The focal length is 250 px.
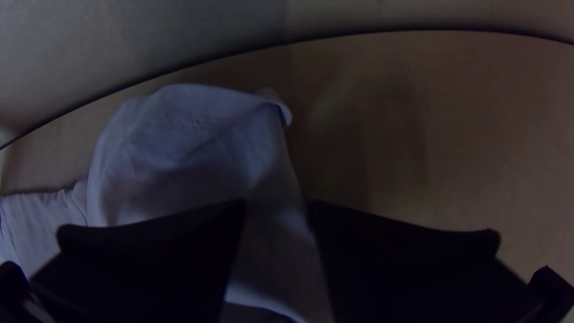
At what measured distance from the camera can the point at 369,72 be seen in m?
0.12

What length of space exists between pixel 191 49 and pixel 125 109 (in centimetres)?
6.7

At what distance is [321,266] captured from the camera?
0.309 feet

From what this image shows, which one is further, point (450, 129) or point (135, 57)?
point (135, 57)

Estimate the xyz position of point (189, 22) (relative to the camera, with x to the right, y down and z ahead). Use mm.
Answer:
(-58, -83, 122)

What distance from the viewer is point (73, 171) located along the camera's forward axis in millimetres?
150

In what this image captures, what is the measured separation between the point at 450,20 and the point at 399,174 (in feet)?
0.38

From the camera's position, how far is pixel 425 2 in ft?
0.36

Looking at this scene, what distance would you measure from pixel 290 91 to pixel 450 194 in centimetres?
9.8

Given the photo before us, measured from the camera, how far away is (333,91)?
0.392ft

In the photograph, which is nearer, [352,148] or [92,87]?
[352,148]

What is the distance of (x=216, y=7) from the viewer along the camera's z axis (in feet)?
0.38

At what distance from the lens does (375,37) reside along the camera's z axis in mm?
119

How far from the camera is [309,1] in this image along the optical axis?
0.381 ft

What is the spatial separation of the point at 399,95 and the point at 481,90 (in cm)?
5.6

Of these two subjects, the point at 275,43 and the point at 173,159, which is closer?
the point at 173,159

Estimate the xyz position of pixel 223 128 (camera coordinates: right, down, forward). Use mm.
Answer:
(-27, -14, 102)

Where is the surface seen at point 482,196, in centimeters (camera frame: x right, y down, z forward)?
(10.2, 2.1, 9.8)

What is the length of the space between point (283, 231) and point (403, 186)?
6.0cm

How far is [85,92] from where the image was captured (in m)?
0.16

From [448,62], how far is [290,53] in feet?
0.30
